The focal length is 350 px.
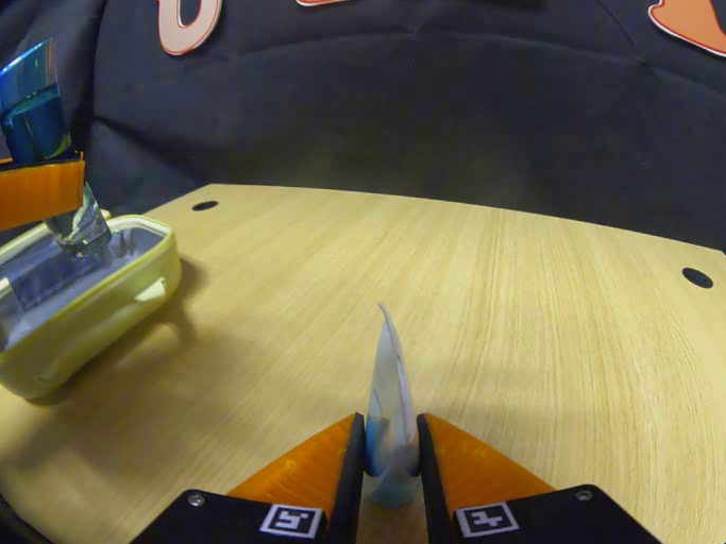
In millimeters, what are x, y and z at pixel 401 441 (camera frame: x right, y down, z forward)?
(13, 70, 109)

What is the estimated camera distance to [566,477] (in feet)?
0.483

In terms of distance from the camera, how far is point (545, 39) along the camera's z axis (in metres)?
0.289

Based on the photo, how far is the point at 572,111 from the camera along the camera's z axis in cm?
34.4

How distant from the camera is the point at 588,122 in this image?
0.344 metres

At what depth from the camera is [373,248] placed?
1.376ft

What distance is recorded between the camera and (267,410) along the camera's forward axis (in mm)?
221

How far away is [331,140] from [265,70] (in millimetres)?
191

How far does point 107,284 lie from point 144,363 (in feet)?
0.288

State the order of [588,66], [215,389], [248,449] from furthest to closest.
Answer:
1. [588,66]
2. [215,389]
3. [248,449]

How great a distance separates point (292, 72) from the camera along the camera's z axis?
458 mm

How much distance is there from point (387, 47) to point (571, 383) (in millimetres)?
504

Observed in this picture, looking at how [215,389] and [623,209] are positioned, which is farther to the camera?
[623,209]

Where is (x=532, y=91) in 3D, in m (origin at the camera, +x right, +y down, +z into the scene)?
(0.218, -0.273, 0.352)

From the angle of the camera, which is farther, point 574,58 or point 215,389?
point 574,58

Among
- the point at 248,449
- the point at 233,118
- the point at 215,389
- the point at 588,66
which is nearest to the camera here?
the point at 248,449

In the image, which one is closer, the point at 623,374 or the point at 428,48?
the point at 623,374

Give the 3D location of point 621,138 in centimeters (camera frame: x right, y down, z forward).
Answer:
(35.0, -21.1, 33.4)

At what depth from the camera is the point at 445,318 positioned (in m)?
0.298

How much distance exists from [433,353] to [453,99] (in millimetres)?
382

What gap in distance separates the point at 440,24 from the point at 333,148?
0.953 feet

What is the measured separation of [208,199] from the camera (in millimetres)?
637

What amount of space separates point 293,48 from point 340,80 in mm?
107
